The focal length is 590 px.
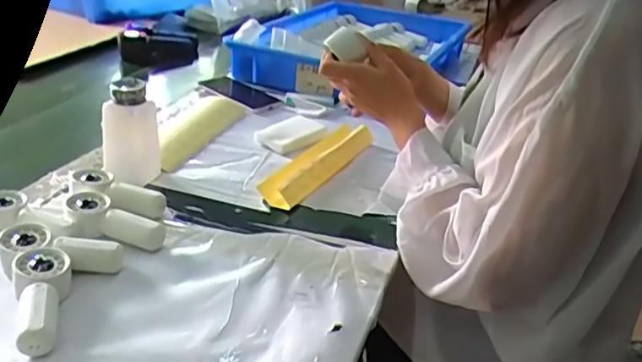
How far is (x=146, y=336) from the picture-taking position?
504 mm

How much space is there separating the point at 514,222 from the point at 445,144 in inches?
5.90

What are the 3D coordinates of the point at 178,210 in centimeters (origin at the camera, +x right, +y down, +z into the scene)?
(-17.0, 3.5, 70.6)

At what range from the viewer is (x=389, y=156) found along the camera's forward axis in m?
0.90

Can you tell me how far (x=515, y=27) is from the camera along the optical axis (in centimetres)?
56.6

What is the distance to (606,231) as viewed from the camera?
22.17 inches

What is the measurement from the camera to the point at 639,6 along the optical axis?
18.60 inches

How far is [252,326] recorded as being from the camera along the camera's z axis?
20.76 inches

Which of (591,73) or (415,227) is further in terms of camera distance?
(415,227)

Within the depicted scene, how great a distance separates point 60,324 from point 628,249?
0.53 metres

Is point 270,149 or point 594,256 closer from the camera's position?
point 594,256

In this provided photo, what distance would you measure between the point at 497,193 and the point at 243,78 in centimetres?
69.9

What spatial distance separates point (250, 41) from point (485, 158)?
26.45 inches

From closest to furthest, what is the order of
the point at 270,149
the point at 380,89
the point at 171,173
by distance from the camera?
the point at 380,89, the point at 171,173, the point at 270,149

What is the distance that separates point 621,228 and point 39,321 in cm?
52.5

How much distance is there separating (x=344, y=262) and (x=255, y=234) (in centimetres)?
10.6

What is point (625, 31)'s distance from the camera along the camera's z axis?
49.9cm

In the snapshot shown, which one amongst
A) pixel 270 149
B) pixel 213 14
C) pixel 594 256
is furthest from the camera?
pixel 213 14

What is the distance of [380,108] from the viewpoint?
69.8 cm

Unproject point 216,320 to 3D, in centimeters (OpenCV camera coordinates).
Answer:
(-9.3, 12.4, 52.9)

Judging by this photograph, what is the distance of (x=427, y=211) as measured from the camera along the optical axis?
64.0 cm

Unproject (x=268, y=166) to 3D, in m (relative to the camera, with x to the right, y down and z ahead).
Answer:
(-0.074, -0.021, 0.830)

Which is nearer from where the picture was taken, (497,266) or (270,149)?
(497,266)
